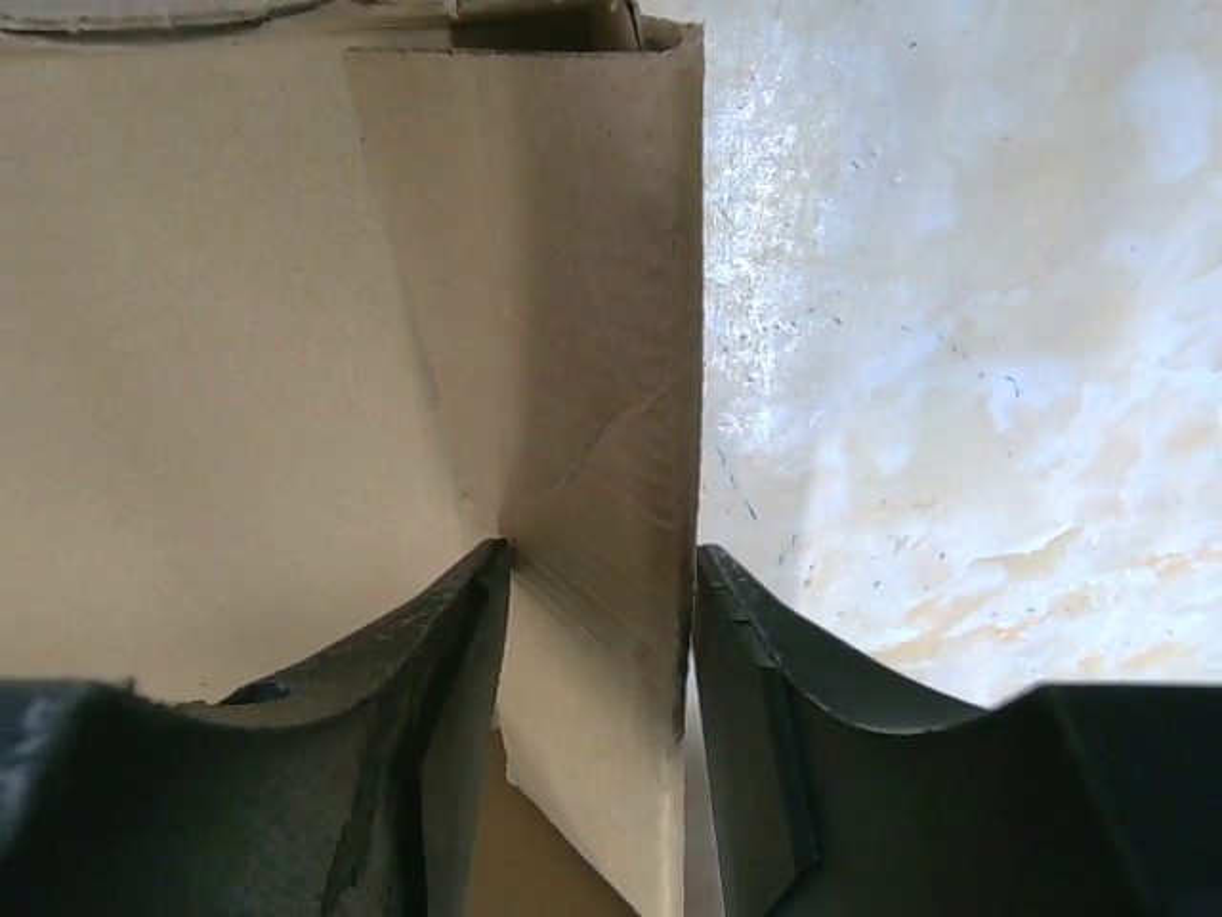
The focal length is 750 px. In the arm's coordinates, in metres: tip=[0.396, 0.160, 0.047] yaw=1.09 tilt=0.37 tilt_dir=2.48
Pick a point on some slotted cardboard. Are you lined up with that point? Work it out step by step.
Slotted cardboard: pixel (350, 277)
Going straight down, the gripper lands at: (592, 566)
Offset right in the picture ≈ -0.045 m
Offset up in the picture ≈ 0.051 m
Picture right, in the arm's axes = (cos(yaw), sin(yaw)) = (cos(1.09), sin(1.09)) = (0.462, 0.887)
Picture up, in the arm's axes = (-sin(yaw), cos(yaw)) = (-0.887, 0.462)
Move = offset right × picture right + offset up × picture up = -0.045 × (0.462, 0.887) + 0.051 × (-0.887, 0.462) = (-0.066, -0.016) m
Goal = tip + move = (0.396, 0.160) + (-0.066, -0.016) = (0.330, 0.144) m
Distance to move = √((-0.066)² + (-0.016)²) = 0.068 m
Lined up (within 0.02 m)? 0.068 ≥ 0.02, so no
